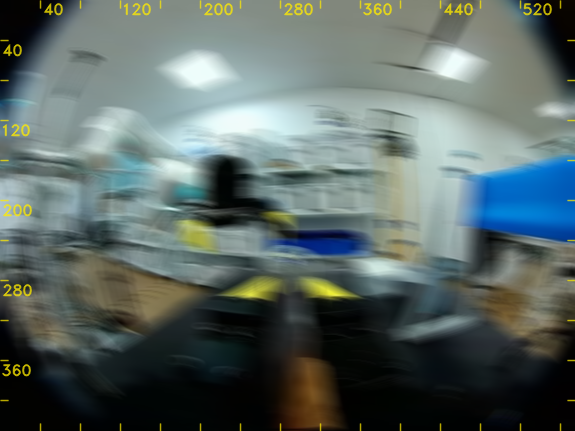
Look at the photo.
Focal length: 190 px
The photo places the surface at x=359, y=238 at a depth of one hundred sixty-four centimetres.
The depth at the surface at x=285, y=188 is one hundred eighty-five centimetres.
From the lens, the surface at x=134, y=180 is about two hundred forty-five centimetres away.
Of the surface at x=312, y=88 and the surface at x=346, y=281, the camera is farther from the surface at x=312, y=88.
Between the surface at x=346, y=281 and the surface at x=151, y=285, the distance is two hundred sixty centimetres.
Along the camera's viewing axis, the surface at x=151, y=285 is one hundred ninety-nine centimetres out.
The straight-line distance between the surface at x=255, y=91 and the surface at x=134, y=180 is two hundred forty-five centimetres.
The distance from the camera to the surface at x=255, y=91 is two hundred twenty-seven centimetres.
